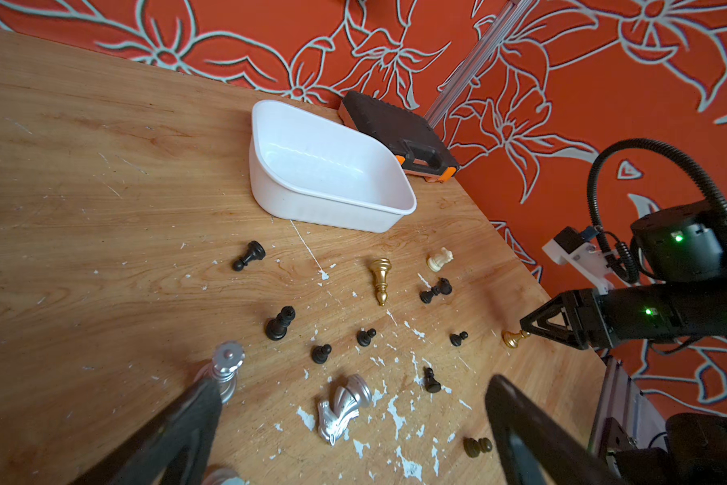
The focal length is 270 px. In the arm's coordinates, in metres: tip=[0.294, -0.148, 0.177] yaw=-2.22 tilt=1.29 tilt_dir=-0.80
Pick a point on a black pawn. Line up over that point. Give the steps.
Black pawn: at (256, 253)
Spot straight below the gripper: (244, 459)
Gap right in the image ≈ -0.035 m, after correcting for the viewing angle (in raw pixels, the point is right of the landing spot)
Gap up in the image ≈ 0.155 m
Image right, in the arm's axes = (cos(yaw), sin(yaw)) = (cos(-2.22), sin(-2.22)) = (-0.605, -0.797)
Image up, in the arm's axes = (-sin(yaw), cos(yaw)) = (0.797, -0.605)
Move = gap right × image right + gap up × image up = -0.035 × (-0.605, -0.797) + 0.155 × (0.797, -0.605) = (0.145, -0.066) m
New position = tip + move = (0.294, -0.148) + (0.145, -0.066) = (0.439, -0.214) m
Length of the move = √(0.145² + (-0.066)²) = 0.159 m
Lined up before moving (within 0.02 m)? 0.159 ≥ 0.02, so no
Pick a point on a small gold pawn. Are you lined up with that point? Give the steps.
Small gold pawn: at (380, 266)
Spot straight below the gripper: (244, 459)
Gap right in the image ≈ 0.118 m
Gap up in the image ≈ 0.194 m
Image right, in the arm's axes = (cos(yaw), sin(yaw)) = (cos(-2.22), sin(-2.22)) = (-0.605, -0.797)
Image up, in the arm's axes = (-sin(yaw), cos(yaw)) = (0.797, -0.605)
Move = gap right × image right + gap up × image up = 0.118 × (-0.605, -0.797) + 0.194 × (0.797, -0.605) = (0.083, -0.211) m
New position = tip + move = (0.294, -0.148) + (0.083, -0.211) = (0.377, -0.359) m
Length of the move = √(0.083² + (-0.211)²) = 0.227 m
Lined up (within 0.02 m)? 0.227 ≥ 0.02, so no
